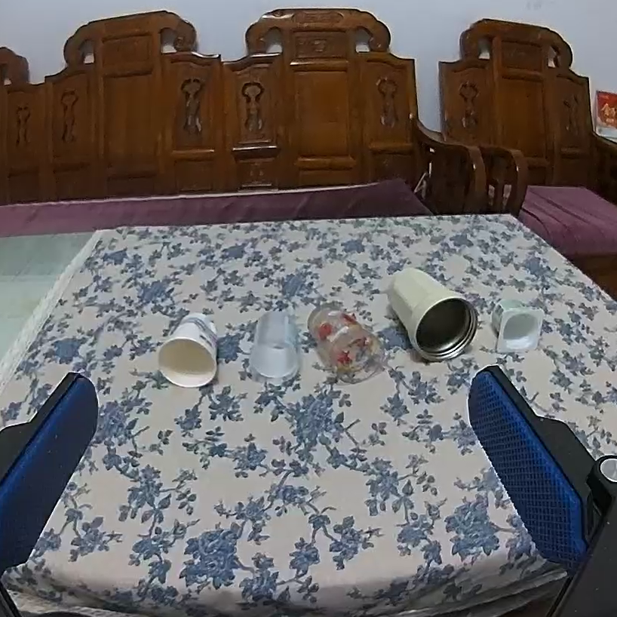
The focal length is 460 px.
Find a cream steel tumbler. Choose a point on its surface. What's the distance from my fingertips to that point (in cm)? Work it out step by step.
Where the fingertips would meet: at (283, 364), depth: about 13.1 cm
Cream steel tumbler: at (433, 312), depth: about 57.9 cm
Forward = object depth - fingertip depth = 57.9 - 13.1 = 44.8 cm
Right of the fingertips: about 19.4 cm
Down from the fingertips: about 5.5 cm
Straight-line distance = sqrt(forward^2 + right^2 + down^2) = sqrt(44.8^2 + 19.4^2 + 5.5^2) = 49.1 cm
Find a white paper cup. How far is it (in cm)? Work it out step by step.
Position in the image: (189, 350)
Edges: (158, 350), (217, 350)
Span in the image = 217 - 158 = 59 px
Physical span: about 7.0 cm
Depth = focal length * physical span / span in the image = 460 * 7.0 / 59 = 54.6 cm
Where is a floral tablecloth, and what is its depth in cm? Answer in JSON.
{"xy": [286, 486], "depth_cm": 39.7}
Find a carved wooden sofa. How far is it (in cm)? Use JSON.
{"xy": [210, 124], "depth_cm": 160.7}
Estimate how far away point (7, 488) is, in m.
0.067
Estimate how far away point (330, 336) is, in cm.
54.3
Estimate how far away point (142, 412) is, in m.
0.493
